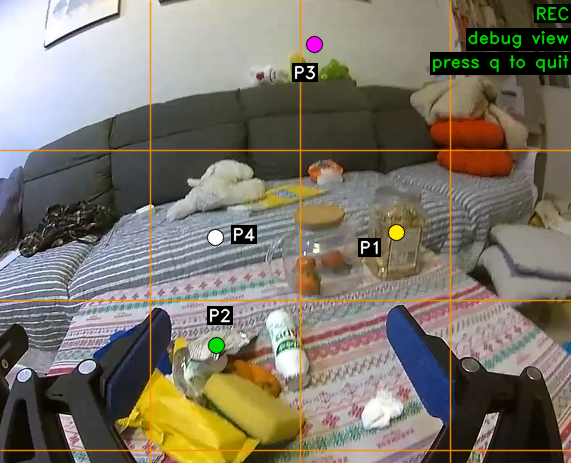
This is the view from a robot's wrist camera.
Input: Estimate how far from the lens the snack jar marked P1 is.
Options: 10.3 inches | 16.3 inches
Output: 16.3 inches
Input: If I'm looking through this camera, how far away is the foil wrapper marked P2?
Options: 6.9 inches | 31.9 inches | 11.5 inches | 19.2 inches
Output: 11.5 inches
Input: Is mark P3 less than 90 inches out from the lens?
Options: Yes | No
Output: Yes
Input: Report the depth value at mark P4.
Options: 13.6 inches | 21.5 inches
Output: 21.5 inches
